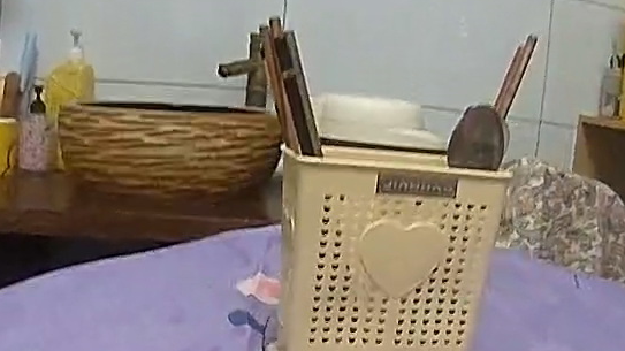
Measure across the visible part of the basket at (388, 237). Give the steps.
Physical size ≈ 13.5 cm
Edge pixels: (282, 266), (484, 282)
Size in the image = √((484 − 282)² + (282 − 266)²) = 203 px
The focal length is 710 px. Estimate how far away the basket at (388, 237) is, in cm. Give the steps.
Depth = focal length × physical size ÷ size in the image = 710 × 13.5 ÷ 203 = 47.2 cm
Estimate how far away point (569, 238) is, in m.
1.064
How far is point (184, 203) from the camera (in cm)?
105.1
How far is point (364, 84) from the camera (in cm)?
144.7
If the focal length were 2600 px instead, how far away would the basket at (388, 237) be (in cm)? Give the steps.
Depth = focal length × physical size ÷ size in the image = 2600 × 13.5 ÷ 203 = 172.9 cm
